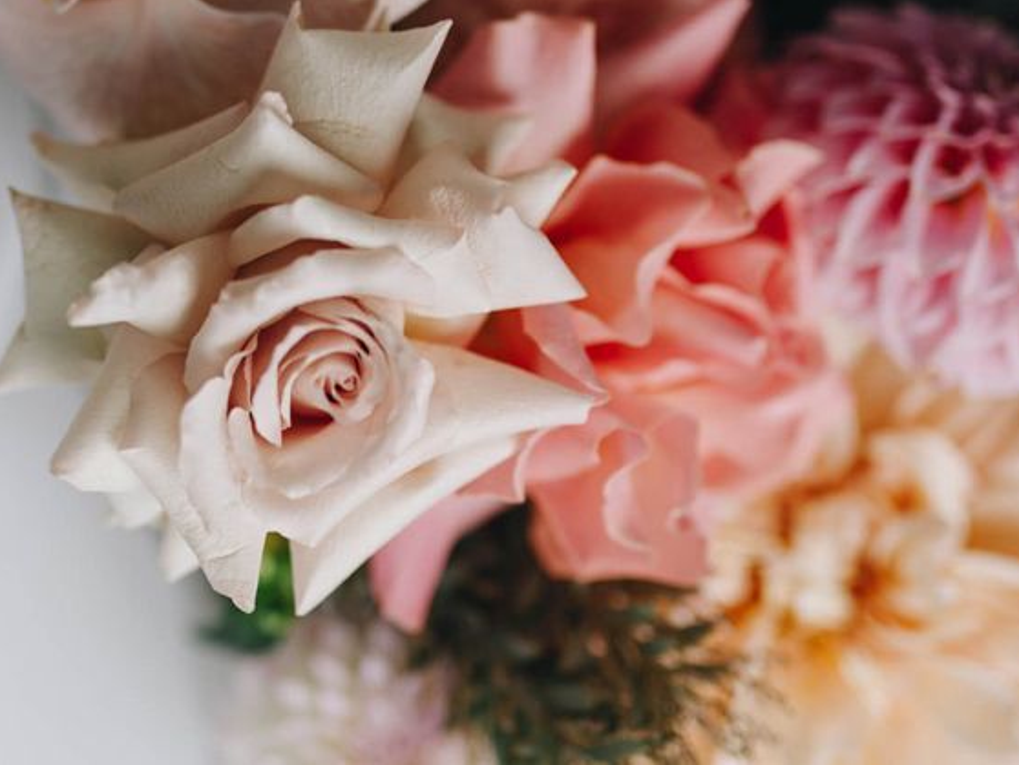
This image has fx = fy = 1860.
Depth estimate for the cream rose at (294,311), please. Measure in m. 0.291 metres.
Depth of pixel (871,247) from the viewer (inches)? 15.8 inches.
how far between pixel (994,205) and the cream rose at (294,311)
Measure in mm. 180 millimetres.
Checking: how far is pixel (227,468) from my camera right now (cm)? 28.3 centimetres.
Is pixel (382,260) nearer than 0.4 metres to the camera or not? Yes.
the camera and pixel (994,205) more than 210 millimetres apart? Yes.
